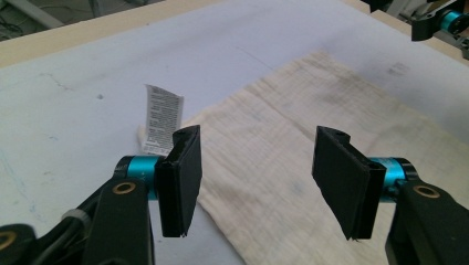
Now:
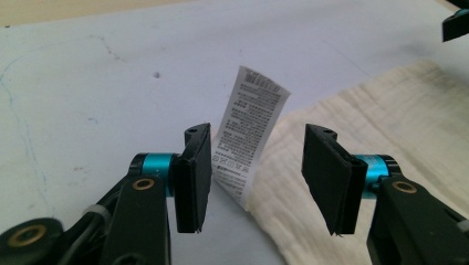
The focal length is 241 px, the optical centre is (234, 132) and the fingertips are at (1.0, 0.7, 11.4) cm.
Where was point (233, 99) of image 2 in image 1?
[150, 106]
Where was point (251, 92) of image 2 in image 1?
[160, 99]
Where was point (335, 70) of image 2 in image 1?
[243, 69]
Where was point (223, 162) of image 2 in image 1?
[154, 150]
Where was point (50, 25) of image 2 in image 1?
[4, 70]
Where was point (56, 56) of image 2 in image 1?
[15, 95]
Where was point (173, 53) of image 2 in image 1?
[111, 77]
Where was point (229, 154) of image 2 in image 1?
[156, 143]
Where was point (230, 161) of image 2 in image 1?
[157, 148]
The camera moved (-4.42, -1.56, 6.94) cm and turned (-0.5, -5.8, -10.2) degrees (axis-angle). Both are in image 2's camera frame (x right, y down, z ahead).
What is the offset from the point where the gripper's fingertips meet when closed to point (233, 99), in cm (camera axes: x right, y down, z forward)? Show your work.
In image 1: (150, 106)
Lens distortion: small
With the camera's turn undone = (150, 106) rotated by (0.5, 5.8, 10.2) degrees = (182, 93)
Parallax in x = 182 - 233 = -51 px
Pixels from centre = 182 - 234 = -52 px
Depth = (focal length · move right - pixels from centre · move ahead) / parallax = (241 · (-4.42) - (-52) · 6.94) / (-51) = (-1065.22 - (-360.88)) / (-51) = -704.34 / (-51) = 13.8 cm
Right of the camera = (x - centre x) · depth / focal length = (233 - 234) · 13.8 / 241 = -0.1 cm
Down from the camera = (y - centre y) · depth / focal length = (99 - 132) · 13.8 / 241 = -1.9 cm
Offset = (right, down, depth) - fingertips = (-0.1, -1.9, 13.8) - (1.0, 0.7, 11.4) = (-1.1, -2.6, 2.4) cm
Between the fingers? no
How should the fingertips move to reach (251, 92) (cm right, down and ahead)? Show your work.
In image 1: (160, 99)
Lens distortion: small
With the camera's turn undone = (160, 99) rotated by (0.5, 5.8, 10.2) degrees = (193, 88)
Parallax in x = 193 - 251 = -58 px
Pixels from centre = 193 - 234 = -41 px
Depth = (focal length · move right - pixels from centre · move ahead) / parallax = (241 · (-4.42) - (-41) · 6.94) / (-58) = (-1065.22 - (-284.54)) / (-58) = -780.68 / (-58) = 13.5 cm
Right of the camera = (x - centre x) · depth / focal length = (251 - 234) · 13.5 / 241 = 1.0 cm
Down from the camera = (y - centre y) · depth / focal length = (92 - 132) · 13.5 / 241 = -2.2 cm
Offset = (right, down, depth) - fingertips = (1.0, -2.2, 13.5) - (1.0, 0.7, 11.4) = (0.0, -2.9, 2.1) cm
Between the fingers? no
